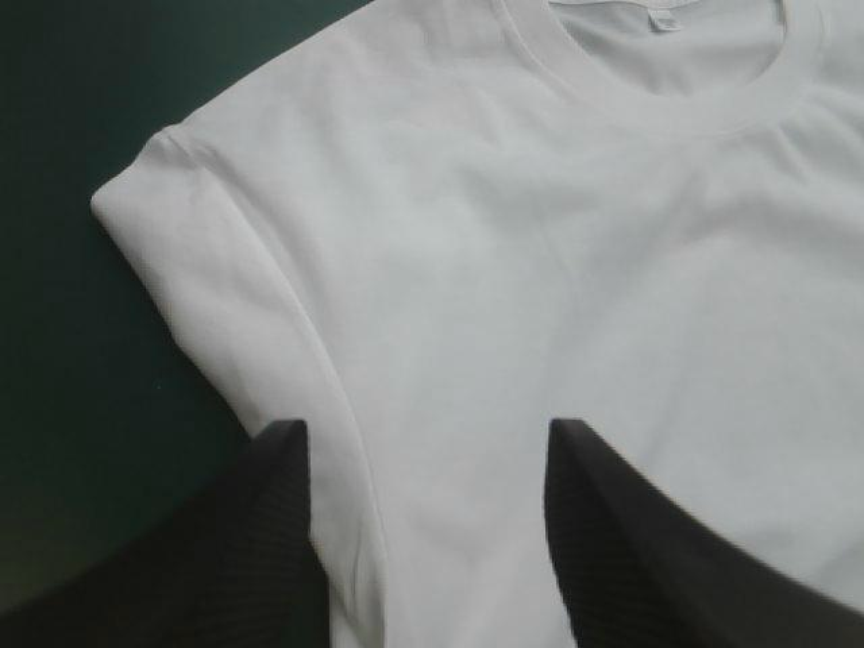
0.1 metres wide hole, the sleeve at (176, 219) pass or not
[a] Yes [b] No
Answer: [a] Yes
